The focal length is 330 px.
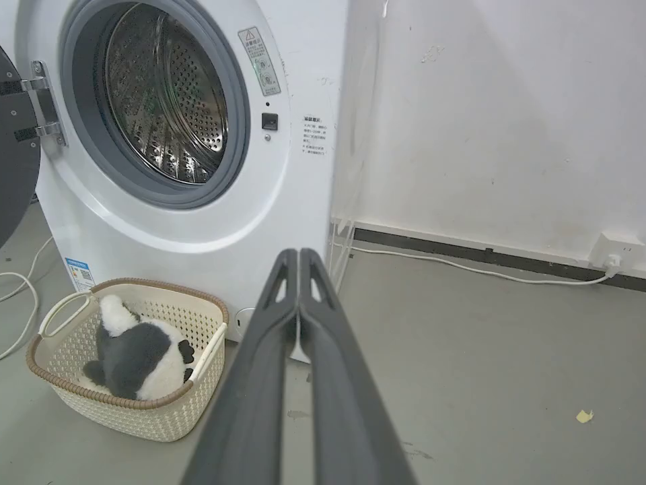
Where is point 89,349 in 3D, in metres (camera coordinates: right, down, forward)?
(-0.456, 0.209, 0.602)

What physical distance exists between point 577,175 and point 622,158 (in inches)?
3.81

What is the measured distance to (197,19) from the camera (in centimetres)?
39.6

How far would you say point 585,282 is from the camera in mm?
984

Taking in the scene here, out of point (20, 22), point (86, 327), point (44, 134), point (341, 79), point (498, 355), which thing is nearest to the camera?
point (341, 79)

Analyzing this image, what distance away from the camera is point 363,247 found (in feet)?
3.56

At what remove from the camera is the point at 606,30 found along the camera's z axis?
713 millimetres

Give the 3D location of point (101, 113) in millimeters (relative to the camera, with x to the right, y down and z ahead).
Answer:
(-402, -235, 558)

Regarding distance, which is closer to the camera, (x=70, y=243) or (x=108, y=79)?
(x=108, y=79)

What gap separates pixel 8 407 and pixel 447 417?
80.7 cm

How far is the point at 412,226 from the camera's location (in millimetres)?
1044

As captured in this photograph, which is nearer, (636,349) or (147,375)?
(147,375)

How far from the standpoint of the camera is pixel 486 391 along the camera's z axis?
0.68 m

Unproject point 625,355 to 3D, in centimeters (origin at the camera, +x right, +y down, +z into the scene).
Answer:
(67.5, 25.2, 77.7)

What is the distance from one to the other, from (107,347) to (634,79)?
3.986 feet

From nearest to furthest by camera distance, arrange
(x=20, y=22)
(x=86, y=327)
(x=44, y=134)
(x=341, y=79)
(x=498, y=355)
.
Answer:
1. (x=341, y=79)
2. (x=20, y=22)
3. (x=44, y=134)
4. (x=86, y=327)
5. (x=498, y=355)

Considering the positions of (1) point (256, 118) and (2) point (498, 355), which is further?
(2) point (498, 355)

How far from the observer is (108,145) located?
56.1 centimetres

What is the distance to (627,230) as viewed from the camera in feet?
2.99

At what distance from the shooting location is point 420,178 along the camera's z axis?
37.96 inches

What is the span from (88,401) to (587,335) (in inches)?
40.83

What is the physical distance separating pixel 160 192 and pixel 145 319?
24.6 cm

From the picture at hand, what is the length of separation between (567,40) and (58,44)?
98.5cm
